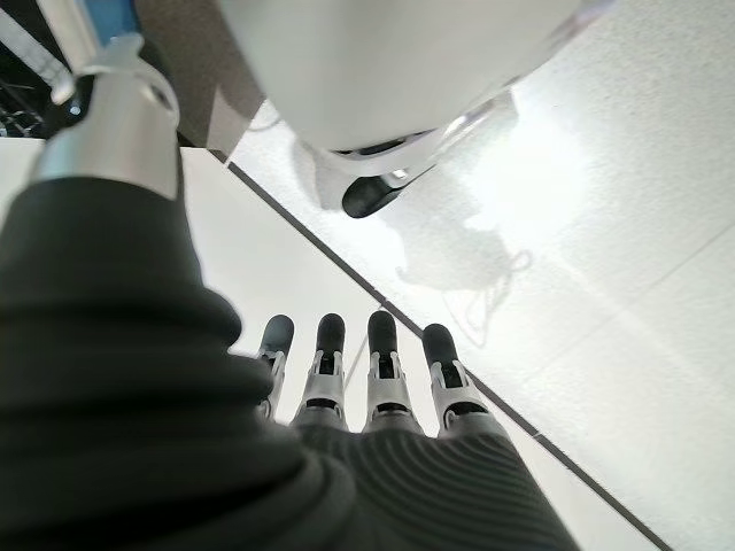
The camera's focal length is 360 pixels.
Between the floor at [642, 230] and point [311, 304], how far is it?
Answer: I get 20.9in.
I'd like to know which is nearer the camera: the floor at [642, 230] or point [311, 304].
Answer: Looks like point [311, 304].
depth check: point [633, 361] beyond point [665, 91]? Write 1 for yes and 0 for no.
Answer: 1
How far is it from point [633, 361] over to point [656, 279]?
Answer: Around 5.8in.
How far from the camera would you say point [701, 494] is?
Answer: It's 25.9in away.
